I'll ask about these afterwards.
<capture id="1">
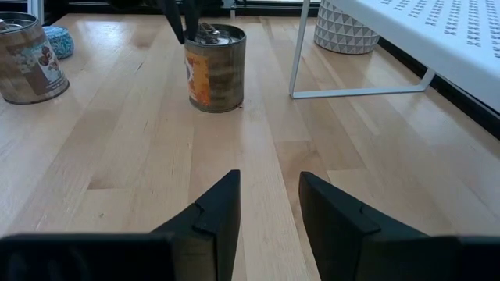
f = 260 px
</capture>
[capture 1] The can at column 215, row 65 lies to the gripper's left.
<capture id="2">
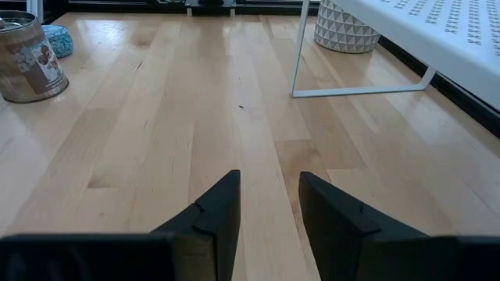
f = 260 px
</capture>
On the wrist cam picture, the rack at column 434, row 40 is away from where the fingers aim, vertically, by 5.8 centimetres up.
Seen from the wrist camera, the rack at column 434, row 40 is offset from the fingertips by 8.7 centimetres to the right.
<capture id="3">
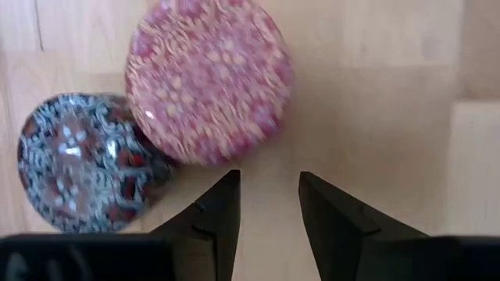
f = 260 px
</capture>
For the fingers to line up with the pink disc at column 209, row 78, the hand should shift 2.3 centimetres to the left.
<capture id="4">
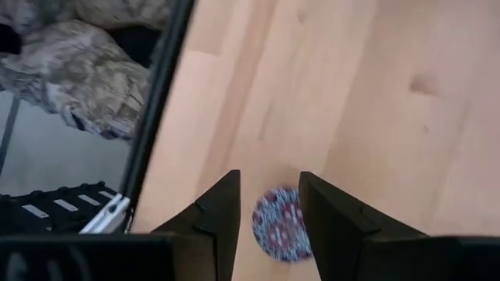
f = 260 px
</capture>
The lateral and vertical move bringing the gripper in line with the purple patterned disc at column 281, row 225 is 1.6 centimetres to the right and 8.0 centimetres down.
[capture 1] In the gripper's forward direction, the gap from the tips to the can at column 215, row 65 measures 21.7 centimetres.
